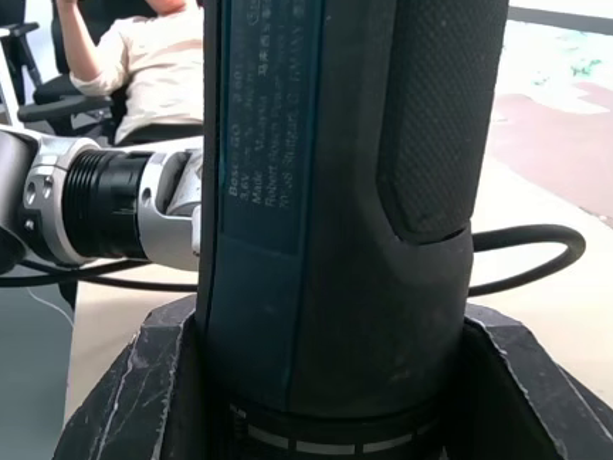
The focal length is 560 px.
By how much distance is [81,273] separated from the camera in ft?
0.96

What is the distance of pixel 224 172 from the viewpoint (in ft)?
0.22

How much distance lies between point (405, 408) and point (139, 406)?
33 mm

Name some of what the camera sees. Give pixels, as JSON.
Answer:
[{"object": "seated person", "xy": [162, 40]}]

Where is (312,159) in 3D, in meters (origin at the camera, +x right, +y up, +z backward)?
(0.001, 0.008, -0.061)

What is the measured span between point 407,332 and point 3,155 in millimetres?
263

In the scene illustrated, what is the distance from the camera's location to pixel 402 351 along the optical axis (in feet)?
0.23

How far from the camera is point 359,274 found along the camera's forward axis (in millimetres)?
64

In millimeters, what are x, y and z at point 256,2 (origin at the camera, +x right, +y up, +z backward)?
(-5, 24, -60)

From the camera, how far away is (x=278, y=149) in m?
0.06

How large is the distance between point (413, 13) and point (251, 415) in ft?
0.17

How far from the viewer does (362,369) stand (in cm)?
6.8

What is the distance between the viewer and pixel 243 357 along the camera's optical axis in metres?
0.07

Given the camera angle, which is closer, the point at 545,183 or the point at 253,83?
the point at 253,83

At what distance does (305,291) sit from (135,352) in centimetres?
2.5

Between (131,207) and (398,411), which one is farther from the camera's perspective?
(131,207)

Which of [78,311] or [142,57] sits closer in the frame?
[78,311]

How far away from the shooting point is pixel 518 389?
66 millimetres
